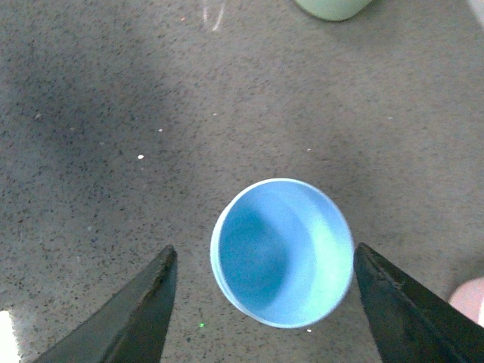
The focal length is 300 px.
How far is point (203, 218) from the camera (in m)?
0.245
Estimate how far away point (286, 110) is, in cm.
29.3
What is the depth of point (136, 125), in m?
0.252
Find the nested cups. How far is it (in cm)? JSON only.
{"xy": [281, 251], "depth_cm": 23.5}
